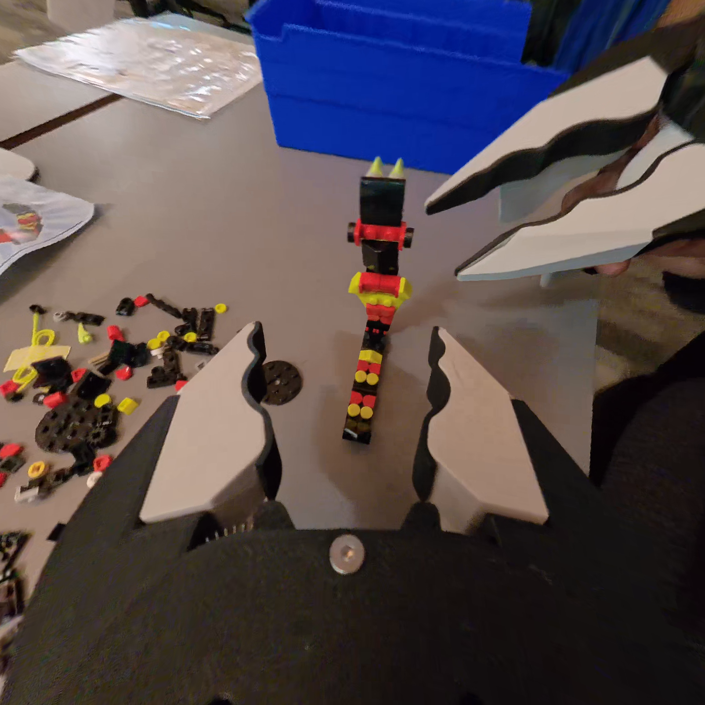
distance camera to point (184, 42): 46.4 cm
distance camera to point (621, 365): 109.9 cm
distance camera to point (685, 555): 13.4 cm
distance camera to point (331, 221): 28.8 cm
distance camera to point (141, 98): 36.7 cm
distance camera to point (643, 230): 10.5 cm
